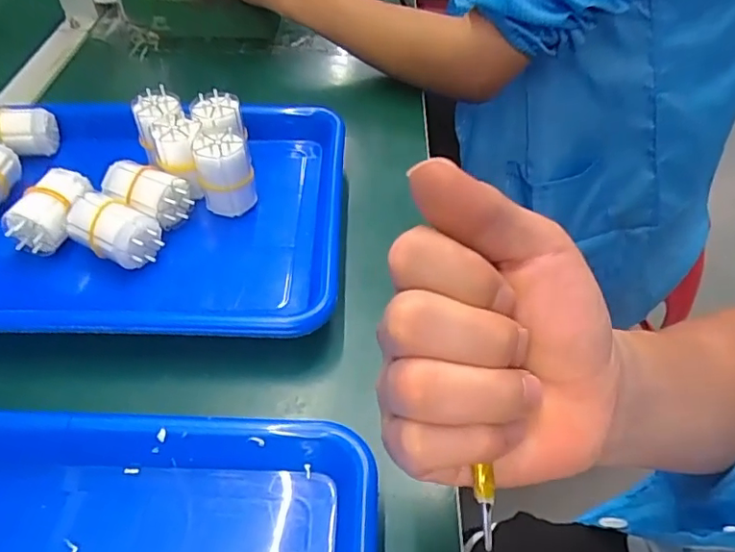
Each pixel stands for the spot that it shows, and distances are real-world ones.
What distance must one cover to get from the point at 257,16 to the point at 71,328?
1.515 feet

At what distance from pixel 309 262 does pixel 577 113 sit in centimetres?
39.5

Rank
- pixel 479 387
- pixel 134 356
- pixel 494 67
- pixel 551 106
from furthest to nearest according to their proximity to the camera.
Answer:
pixel 551 106 → pixel 494 67 → pixel 134 356 → pixel 479 387

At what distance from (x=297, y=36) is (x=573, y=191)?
0.38 metres

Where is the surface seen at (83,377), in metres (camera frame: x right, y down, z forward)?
(-0.184, 0.066, 0.361)

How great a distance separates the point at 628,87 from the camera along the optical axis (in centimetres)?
60.5

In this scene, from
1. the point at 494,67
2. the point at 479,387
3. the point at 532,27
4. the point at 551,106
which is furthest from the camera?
the point at 551,106

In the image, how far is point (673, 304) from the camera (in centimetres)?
90.2

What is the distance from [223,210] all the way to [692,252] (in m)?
0.68

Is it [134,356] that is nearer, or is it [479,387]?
[479,387]

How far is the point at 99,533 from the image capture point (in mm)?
287

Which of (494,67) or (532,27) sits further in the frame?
(494,67)

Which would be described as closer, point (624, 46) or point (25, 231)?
point (25, 231)

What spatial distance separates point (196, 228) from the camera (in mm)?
434

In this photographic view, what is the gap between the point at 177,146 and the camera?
414 mm

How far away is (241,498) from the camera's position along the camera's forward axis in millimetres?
300

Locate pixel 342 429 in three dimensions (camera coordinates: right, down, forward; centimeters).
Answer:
(-1.3, 8.2, 30.0)

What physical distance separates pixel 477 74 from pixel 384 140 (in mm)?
114

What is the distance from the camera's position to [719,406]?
0.29m

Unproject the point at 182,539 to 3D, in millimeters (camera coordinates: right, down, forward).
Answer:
(-95, 136, 287)

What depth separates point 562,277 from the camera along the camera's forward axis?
0.667 ft

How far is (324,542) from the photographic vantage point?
286 millimetres

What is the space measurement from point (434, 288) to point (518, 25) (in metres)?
0.40
